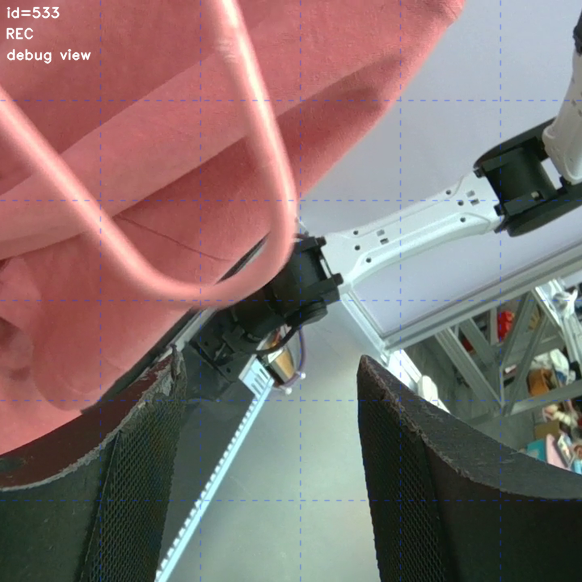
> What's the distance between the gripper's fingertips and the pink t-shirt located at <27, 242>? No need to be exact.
8 inches
